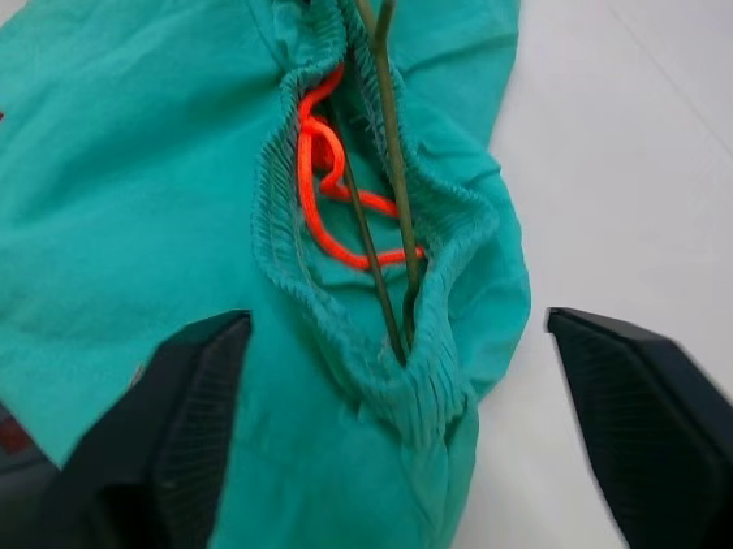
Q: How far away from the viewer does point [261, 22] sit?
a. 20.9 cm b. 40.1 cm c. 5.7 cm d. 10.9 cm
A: a. 20.9 cm
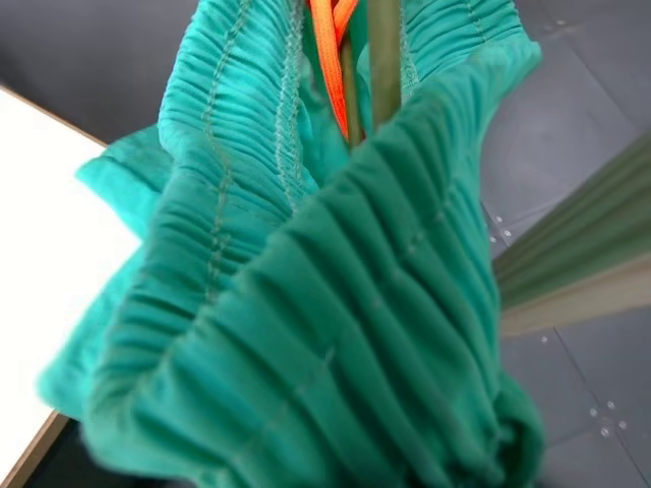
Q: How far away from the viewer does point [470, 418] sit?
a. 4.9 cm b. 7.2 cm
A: b. 7.2 cm
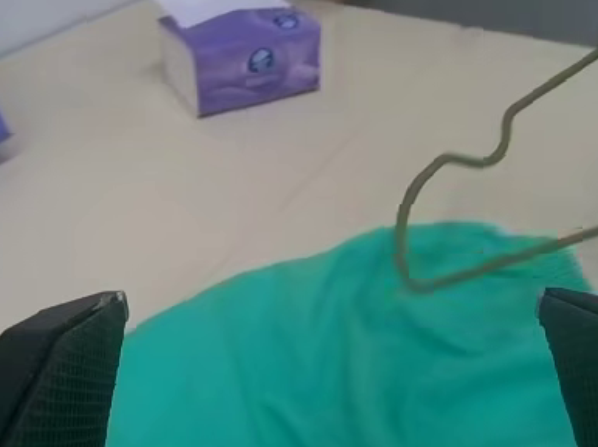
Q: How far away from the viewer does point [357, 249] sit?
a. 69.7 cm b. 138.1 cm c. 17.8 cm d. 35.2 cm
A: d. 35.2 cm
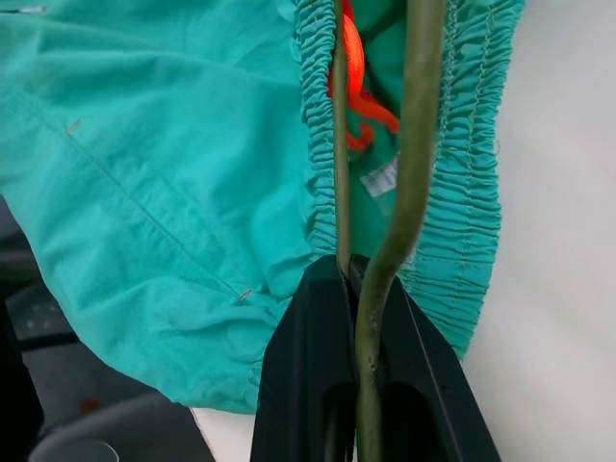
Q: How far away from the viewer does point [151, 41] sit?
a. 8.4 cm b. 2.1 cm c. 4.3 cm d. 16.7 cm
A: d. 16.7 cm
